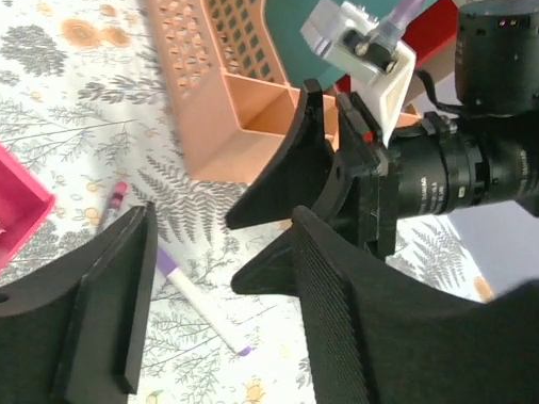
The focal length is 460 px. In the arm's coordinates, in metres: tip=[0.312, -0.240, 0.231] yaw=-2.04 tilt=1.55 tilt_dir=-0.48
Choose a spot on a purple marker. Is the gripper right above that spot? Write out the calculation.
Purple marker: pixel (201, 303)
Going straight down, the gripper lands at: (44, 362)
Gap right in the picture ≈ 0.115 m
Gap up in the picture ≈ 0.064 m
Picture right, in the arm's axes = (cos(yaw), sin(yaw)) = (cos(-2.04), sin(-2.04)) = (-0.452, -0.892)
Picture up, in the arm's axes = (-sin(yaw), cos(yaw)) = (0.892, -0.452)
Move = gap right × picture right + gap up × picture up = 0.115 × (-0.452, -0.892) + 0.064 × (0.892, -0.452) = (0.005, -0.132) m
Goal = tip + move = (0.312, -0.240) + (0.005, -0.132) = (0.317, -0.372) m
Distance to move = √(0.005² + (-0.132)²) = 0.132 m
Lined up (within 0.02 m)? 0.132 ≥ 0.02, so no
